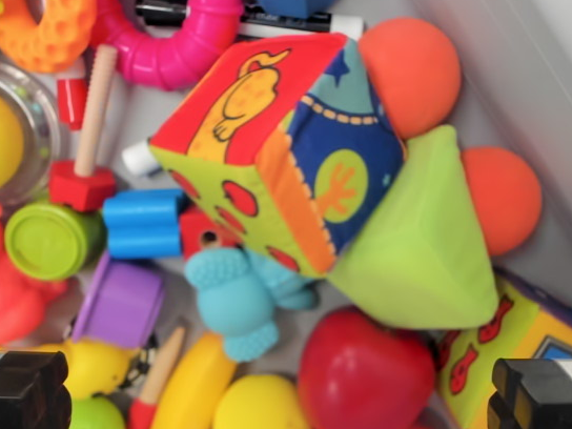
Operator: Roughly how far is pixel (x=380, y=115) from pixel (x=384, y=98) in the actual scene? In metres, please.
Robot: Somewhere around 0.016 metres.
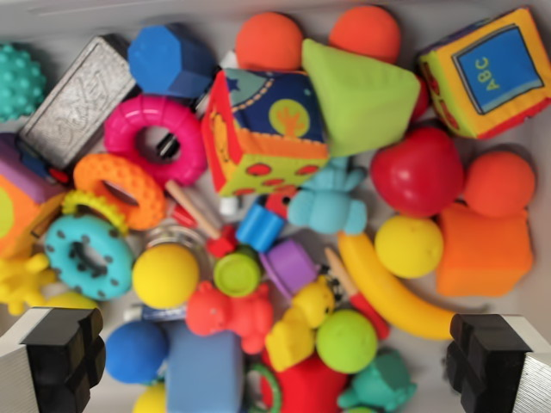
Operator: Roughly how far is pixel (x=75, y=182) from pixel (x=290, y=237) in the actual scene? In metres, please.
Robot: Somewhere around 0.213 metres.
